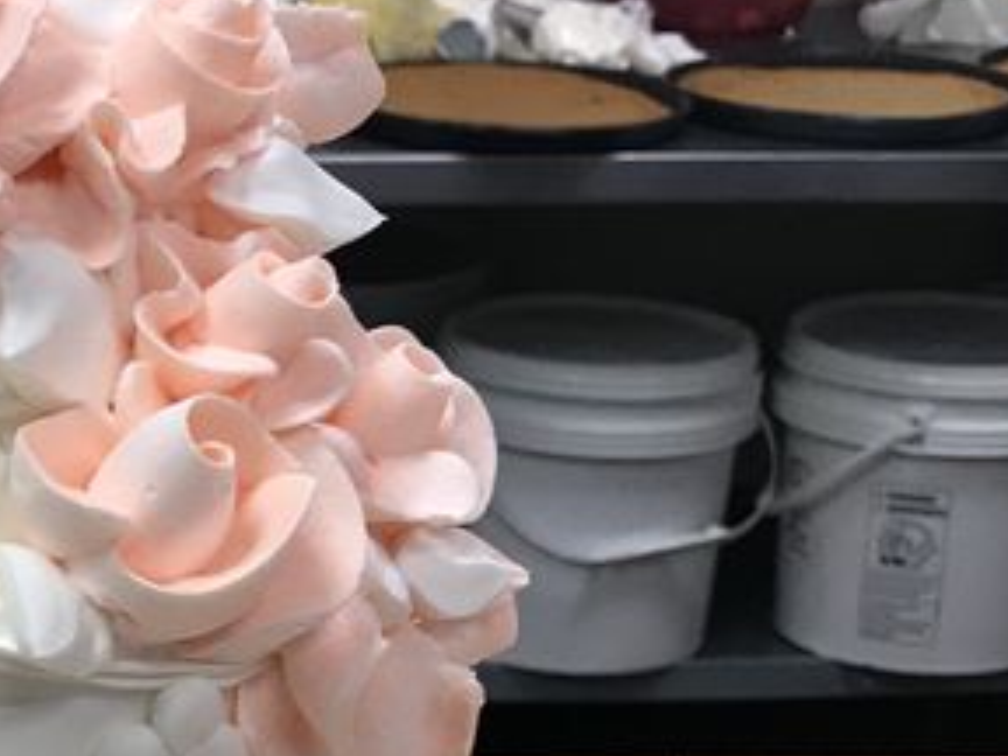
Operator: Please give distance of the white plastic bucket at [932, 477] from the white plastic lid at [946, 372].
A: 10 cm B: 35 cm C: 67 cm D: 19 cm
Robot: A
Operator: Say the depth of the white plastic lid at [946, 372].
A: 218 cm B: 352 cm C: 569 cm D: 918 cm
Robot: B
